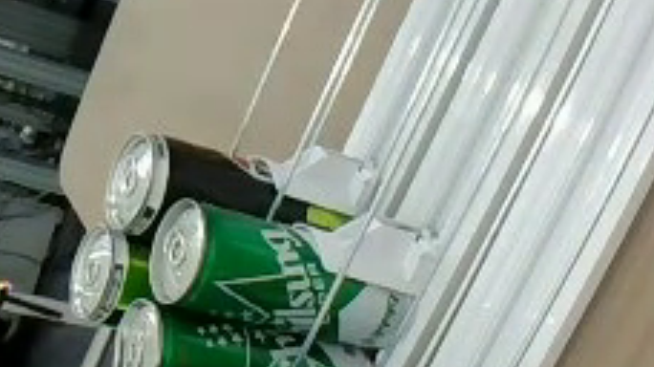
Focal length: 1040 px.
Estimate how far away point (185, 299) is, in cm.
48.7
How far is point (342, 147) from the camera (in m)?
0.65
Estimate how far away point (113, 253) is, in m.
0.55
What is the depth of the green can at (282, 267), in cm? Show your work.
Real size ≈ 5.2 cm
Edge pixels: (266, 329), (293, 226)
Apparent size = sqrt((293 - 266)^2 + (329 - 226)^2) = 106 px
Distance = focal length * real size / apparent size = 1040 * 5.2 / 106 = 51.0 cm
